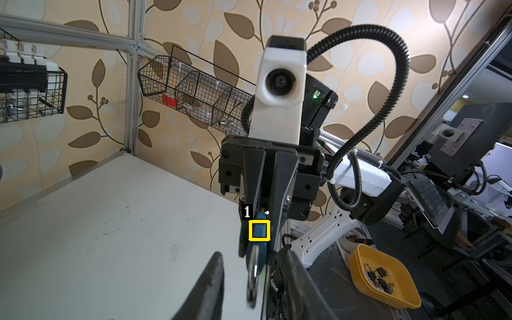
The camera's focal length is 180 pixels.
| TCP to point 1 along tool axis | 0.015 m. |
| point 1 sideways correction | 0.003 m to the right. |
